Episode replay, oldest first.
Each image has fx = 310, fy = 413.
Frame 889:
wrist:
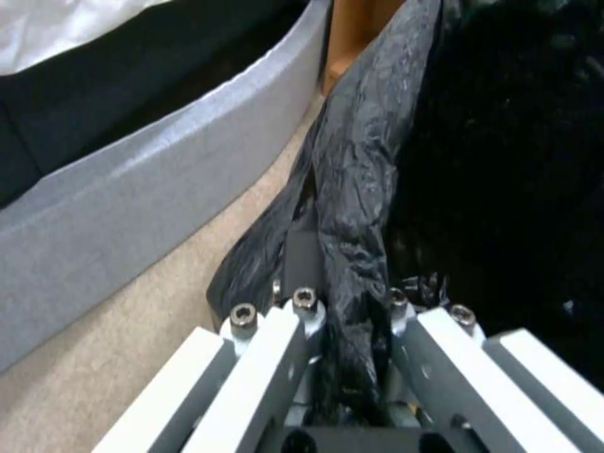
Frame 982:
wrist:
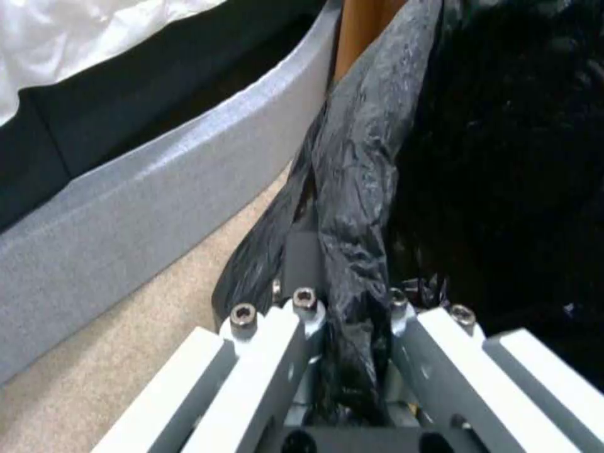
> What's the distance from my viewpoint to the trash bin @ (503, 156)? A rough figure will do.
The trash bin @ (503, 156) appears at a camera distance of 205 mm.
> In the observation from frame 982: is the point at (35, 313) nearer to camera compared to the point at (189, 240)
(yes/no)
Yes.
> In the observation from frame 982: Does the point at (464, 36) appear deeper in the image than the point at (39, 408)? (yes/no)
No.
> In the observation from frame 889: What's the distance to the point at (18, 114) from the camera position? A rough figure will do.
The point at (18, 114) appears at a camera distance of 331 mm.
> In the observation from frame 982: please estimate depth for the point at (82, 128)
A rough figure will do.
Measured from the camera, the point at (82, 128) is 390 mm away.
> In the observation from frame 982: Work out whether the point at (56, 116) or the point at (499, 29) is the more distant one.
Of the point at (56, 116) and the point at (499, 29), the one with the larger depth is the point at (56, 116).
